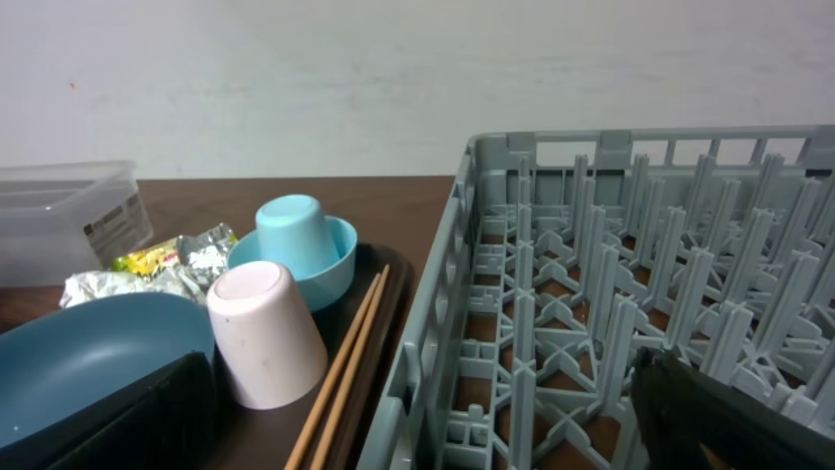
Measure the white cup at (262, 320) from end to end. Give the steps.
Physical span ≈ 10.0 cm
Endpoints: (245, 264), (289, 402)
Span in the image = √((289 - 245)² + (402 - 264)²) = 145 px
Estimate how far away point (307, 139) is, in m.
0.63
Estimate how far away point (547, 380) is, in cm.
28.2
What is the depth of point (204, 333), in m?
0.30
